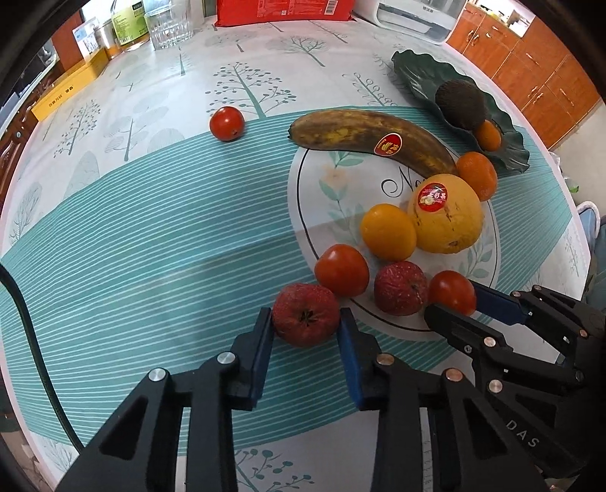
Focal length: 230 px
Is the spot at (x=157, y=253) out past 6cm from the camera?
Yes.
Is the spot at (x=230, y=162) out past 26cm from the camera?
No.
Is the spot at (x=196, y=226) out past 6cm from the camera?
Yes.
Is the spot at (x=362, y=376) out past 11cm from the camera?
No.
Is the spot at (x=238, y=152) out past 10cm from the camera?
Yes.
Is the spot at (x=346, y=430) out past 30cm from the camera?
No.
